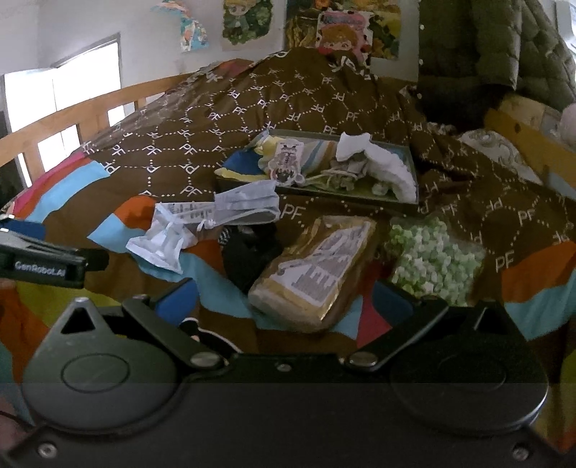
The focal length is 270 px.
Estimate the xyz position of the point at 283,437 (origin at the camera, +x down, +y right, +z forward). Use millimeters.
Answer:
(37, -2, 38)

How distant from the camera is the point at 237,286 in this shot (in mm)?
288

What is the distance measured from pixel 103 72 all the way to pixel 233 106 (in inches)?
48.22

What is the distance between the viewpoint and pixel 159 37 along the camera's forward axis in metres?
0.978

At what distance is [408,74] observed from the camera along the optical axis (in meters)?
0.978

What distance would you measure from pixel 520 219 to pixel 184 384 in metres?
0.412

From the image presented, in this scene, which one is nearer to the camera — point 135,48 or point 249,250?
point 249,250

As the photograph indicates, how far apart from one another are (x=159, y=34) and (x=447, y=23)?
127.3cm

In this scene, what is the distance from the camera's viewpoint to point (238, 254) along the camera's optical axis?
0.311m

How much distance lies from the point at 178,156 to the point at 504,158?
0.683m

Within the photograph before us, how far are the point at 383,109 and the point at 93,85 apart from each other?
1654 mm

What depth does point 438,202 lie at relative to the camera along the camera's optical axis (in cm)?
39.3

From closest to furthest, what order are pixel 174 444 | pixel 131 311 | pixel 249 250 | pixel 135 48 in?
1. pixel 174 444
2. pixel 131 311
3. pixel 249 250
4. pixel 135 48

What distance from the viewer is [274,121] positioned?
60.6 centimetres

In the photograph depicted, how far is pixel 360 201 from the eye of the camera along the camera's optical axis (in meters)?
0.392

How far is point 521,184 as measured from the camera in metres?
0.340

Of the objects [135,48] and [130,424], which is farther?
[135,48]

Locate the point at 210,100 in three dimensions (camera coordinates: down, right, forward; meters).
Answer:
(-0.359, -0.226, 0.663)

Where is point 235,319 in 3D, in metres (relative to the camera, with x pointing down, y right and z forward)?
(0.090, -0.057, 0.257)

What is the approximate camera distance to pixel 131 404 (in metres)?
0.039

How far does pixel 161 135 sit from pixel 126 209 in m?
0.269

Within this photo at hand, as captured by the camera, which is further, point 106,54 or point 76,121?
point 106,54

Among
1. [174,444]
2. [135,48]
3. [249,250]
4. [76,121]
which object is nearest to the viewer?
[174,444]
